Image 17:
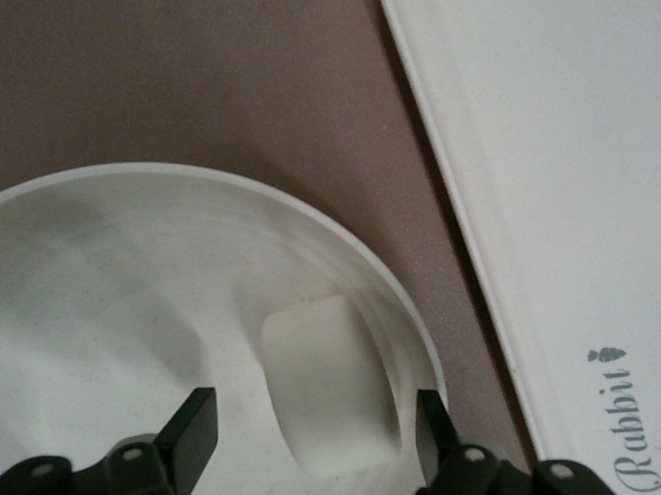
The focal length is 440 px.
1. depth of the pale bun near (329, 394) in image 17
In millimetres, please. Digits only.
145
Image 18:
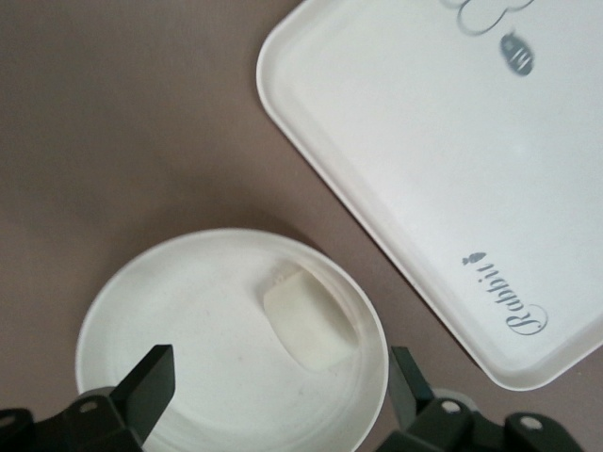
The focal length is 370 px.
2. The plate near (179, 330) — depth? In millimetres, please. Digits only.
247
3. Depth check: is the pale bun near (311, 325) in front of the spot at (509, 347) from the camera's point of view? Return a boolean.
true
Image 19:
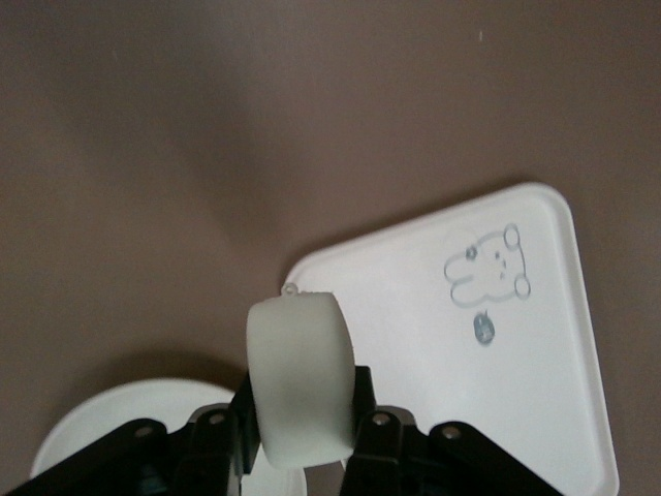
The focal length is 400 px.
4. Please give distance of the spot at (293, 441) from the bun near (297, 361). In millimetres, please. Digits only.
24
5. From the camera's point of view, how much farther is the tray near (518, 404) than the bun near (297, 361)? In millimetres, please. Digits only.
193
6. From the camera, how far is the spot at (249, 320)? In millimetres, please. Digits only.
146
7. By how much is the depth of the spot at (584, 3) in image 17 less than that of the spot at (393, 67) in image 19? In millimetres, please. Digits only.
124
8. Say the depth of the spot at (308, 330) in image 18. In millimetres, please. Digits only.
228
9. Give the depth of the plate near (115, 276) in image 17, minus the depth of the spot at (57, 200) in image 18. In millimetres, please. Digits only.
-71
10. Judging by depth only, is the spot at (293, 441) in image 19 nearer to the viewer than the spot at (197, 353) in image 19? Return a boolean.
true
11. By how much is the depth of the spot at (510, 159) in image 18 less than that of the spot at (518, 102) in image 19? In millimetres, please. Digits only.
48
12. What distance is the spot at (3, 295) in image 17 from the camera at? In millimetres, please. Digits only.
147
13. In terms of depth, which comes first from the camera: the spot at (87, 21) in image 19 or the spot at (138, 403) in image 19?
spot at (87, 21) in image 19
